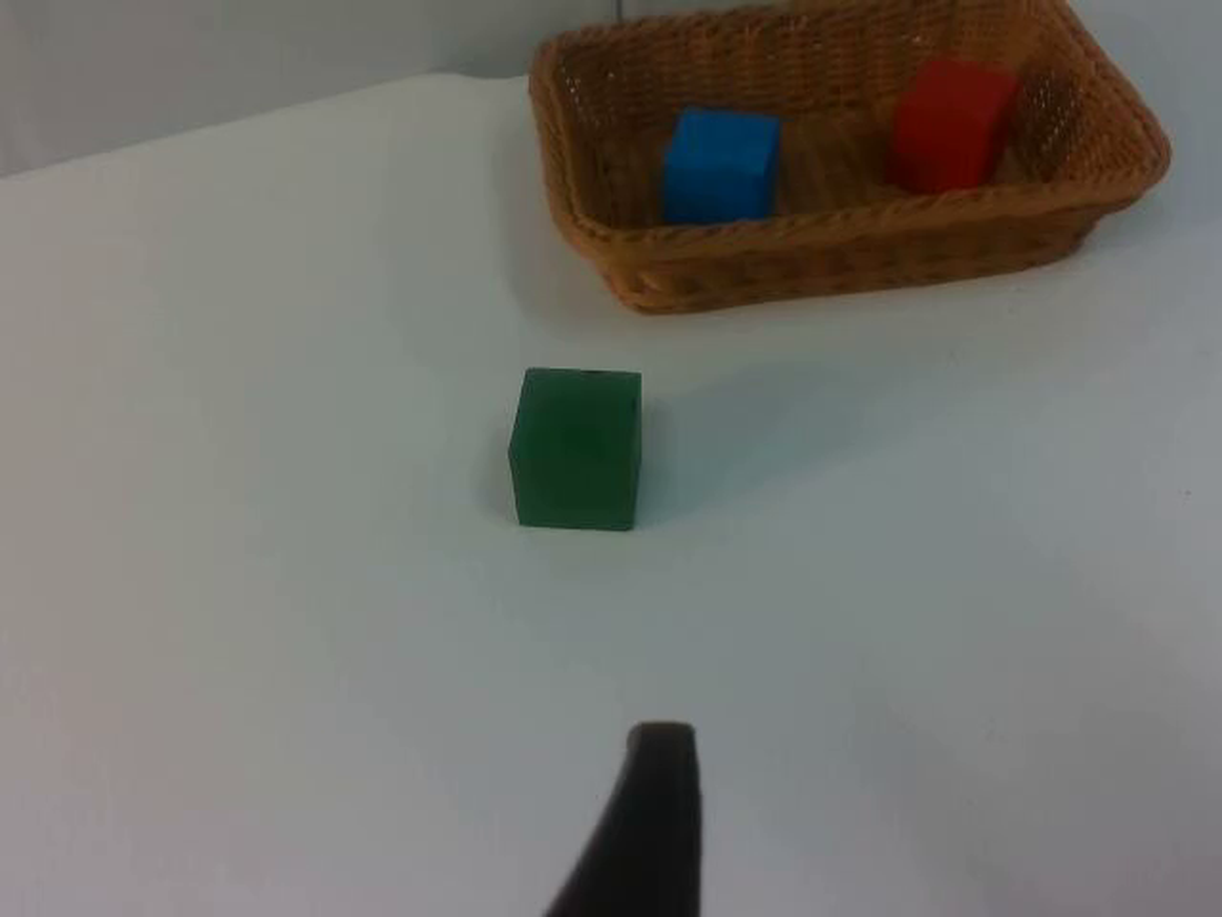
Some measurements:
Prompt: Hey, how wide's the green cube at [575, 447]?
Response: 0.052 m.

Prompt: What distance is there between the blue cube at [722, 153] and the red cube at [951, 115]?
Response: 0.117 m.

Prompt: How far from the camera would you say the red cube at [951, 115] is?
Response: 0.582 m.

